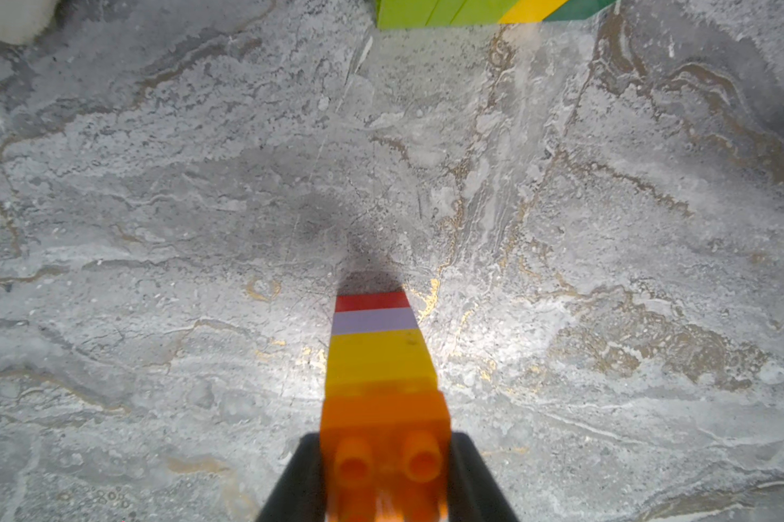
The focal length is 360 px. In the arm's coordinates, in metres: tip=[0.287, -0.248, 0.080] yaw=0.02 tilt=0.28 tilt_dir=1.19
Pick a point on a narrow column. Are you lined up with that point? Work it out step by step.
Narrow column: at (382, 360)
Where the gripper would land: (389, 455)
Gap right in the image ≈ -0.001 m
Gap up in the image ≈ 0.019 m
Image right, in the arm's axes = (cos(yaw), sin(yaw)) = (cos(0.02), sin(0.02)) = (1.000, 0.020)
Image up, in the arm's axes = (-sin(yaw), cos(yaw)) = (-0.020, 1.000)
Move = gap right * image right + gap up * image up = -0.001 * (1.000, 0.020) + 0.019 * (-0.020, 1.000) = (-0.001, 0.019) m
Goal = tip + move = (0.287, -0.248) + (-0.001, 0.019) = (0.286, -0.229) m
Length of the move = sqrt((-0.001)^2 + 0.019^2) = 0.019 m
Lined up (within 0.02 m)? 0.019 < 0.02, so yes
